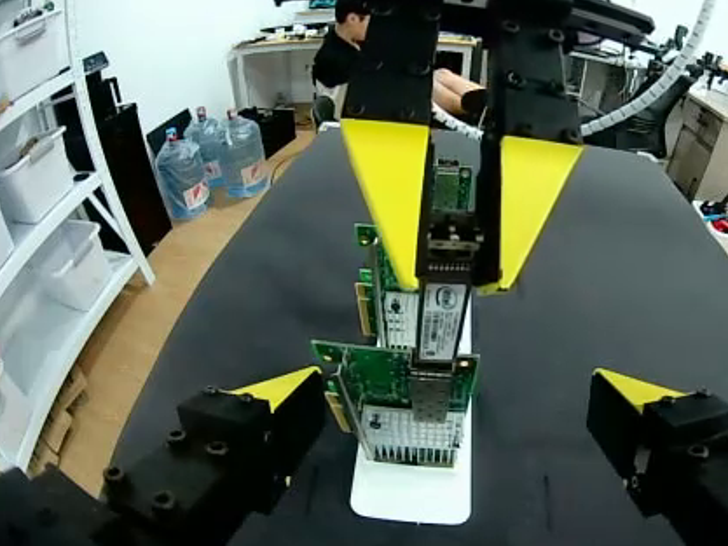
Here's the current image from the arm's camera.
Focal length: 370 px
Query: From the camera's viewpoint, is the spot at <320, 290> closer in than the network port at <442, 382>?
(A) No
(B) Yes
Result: A
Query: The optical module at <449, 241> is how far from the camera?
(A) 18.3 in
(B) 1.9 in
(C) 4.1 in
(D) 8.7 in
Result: C
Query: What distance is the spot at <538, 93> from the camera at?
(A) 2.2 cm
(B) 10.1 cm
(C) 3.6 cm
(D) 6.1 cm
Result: B
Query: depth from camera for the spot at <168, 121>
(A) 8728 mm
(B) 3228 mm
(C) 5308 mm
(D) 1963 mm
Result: D
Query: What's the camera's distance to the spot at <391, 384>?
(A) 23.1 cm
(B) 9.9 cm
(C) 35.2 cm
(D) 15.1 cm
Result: D
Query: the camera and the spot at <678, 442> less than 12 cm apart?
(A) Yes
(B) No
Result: A
